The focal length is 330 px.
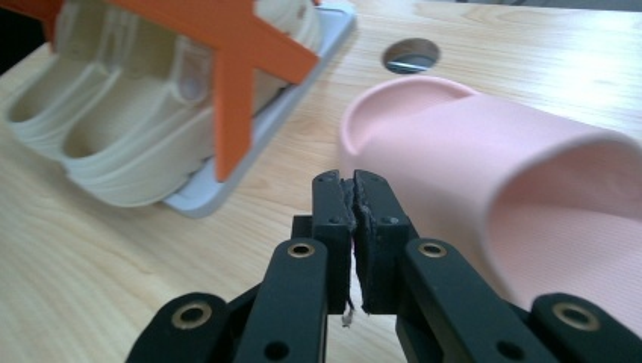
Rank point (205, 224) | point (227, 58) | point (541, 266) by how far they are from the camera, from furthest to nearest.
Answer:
point (205, 224)
point (227, 58)
point (541, 266)

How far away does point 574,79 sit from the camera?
0.23 metres

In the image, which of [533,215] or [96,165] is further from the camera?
[96,165]

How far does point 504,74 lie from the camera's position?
0.822ft

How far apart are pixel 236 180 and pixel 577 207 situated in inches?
8.44

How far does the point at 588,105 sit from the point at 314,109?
0.20 metres

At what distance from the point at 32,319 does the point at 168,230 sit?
10.9 cm

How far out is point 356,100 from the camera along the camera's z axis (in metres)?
0.21

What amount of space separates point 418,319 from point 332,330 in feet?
0.40

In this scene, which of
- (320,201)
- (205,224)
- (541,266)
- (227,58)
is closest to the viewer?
(320,201)

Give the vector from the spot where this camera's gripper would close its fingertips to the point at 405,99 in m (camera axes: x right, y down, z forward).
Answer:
(0.048, -0.062, 0.110)

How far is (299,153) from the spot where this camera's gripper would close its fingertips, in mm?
149

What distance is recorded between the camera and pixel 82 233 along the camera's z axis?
0.27 meters

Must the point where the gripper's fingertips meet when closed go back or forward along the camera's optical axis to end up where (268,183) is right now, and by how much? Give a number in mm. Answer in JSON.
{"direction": "forward", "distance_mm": 135}

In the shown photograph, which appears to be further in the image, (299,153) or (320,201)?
(299,153)

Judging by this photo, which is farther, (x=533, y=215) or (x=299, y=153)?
(x=299, y=153)

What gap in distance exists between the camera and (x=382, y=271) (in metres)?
0.08

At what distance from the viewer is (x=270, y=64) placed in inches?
9.59

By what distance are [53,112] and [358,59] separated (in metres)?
0.26

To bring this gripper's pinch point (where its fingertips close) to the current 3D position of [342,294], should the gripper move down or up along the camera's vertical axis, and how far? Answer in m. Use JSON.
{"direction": "down", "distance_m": 0.021}

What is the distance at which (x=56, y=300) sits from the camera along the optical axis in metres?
0.23

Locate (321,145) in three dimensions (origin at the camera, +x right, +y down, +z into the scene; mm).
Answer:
(1, -27, 256)

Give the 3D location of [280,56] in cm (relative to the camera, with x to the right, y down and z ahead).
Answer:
(-3.0, -9.5, 25.1)

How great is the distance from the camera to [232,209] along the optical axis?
242 millimetres

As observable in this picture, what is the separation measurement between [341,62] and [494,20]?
13.9 centimetres

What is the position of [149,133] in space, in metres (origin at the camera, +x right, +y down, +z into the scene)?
(-0.113, -0.031, 0.216)

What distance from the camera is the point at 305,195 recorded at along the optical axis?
23.3cm
